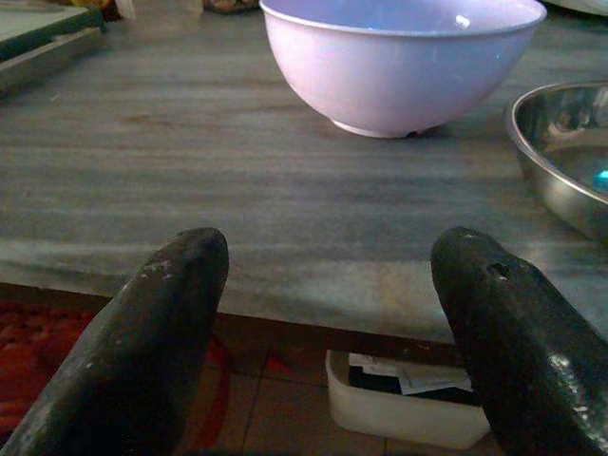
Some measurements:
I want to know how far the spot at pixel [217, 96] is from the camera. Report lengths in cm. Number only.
25.7
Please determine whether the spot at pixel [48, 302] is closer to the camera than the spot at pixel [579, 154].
yes
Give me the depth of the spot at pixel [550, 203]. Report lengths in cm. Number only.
15.7
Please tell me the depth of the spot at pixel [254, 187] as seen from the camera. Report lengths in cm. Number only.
17.8
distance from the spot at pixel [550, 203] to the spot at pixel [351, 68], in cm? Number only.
10.0
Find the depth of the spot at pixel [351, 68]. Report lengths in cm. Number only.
16.6
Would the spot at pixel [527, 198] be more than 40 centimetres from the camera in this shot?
no
